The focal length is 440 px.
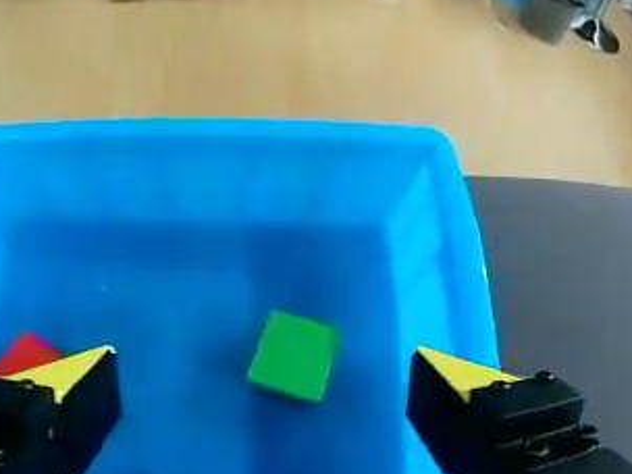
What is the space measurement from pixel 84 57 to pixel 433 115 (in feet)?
3.778

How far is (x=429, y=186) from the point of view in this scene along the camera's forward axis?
6.92 inches

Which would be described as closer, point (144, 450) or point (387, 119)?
point (144, 450)

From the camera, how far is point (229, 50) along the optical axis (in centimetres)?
129.3

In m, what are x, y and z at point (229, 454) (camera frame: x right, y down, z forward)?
(-0.036, 0.096, 0.174)

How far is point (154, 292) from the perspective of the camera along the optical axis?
200mm

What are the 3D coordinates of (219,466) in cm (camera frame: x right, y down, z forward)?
(-4.0, 10.1, 17.0)

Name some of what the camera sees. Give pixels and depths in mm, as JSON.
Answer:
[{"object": "green cube", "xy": [292, 354], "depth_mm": 180}, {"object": "box", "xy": [186, 138], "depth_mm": 160}]

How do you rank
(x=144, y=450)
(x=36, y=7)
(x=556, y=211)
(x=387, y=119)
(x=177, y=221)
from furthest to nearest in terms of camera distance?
(x=36, y=7)
(x=387, y=119)
(x=556, y=211)
(x=177, y=221)
(x=144, y=450)

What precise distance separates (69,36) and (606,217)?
162.9cm

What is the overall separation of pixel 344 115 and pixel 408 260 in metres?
1.092

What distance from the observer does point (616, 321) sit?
0.738 ft

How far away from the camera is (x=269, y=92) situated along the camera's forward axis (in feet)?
4.045

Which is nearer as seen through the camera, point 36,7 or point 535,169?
point 535,169

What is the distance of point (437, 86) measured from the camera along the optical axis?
1.327 m

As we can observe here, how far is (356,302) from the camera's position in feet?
0.693

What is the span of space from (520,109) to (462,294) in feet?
4.684

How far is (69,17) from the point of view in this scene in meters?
1.315
